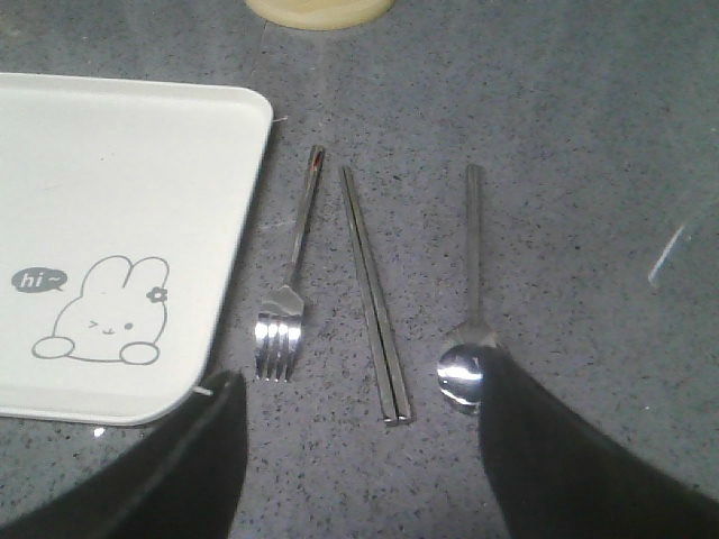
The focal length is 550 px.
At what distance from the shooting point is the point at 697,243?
349 mm

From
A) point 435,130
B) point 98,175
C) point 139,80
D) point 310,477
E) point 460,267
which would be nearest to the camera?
point 310,477

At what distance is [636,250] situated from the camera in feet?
1.129

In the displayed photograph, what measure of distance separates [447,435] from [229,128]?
0.266 metres

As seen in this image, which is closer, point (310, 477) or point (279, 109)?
point (310, 477)

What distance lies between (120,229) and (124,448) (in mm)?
141

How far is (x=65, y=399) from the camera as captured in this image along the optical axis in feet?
0.912

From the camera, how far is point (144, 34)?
0.490 metres

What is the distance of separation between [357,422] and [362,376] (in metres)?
0.025

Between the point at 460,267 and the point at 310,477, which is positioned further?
the point at 460,267

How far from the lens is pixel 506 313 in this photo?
1.032ft

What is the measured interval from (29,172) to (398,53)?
300 mm

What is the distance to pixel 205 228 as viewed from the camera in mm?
349

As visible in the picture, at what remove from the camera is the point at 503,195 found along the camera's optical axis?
37.3 centimetres

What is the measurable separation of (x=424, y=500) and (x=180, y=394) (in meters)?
0.125

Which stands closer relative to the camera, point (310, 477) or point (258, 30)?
point (310, 477)

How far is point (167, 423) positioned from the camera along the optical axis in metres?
0.090

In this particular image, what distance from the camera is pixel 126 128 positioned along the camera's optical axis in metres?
0.407

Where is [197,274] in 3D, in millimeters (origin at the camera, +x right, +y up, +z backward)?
(-94, -11, -327)

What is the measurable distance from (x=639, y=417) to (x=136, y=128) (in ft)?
1.219

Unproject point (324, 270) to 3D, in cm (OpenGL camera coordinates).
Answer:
(-1.9, -0.8, -33.3)

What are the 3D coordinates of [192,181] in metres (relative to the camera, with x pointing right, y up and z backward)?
(-0.110, 0.051, -0.375)

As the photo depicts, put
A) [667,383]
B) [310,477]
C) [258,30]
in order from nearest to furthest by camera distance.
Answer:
[310,477] → [667,383] → [258,30]
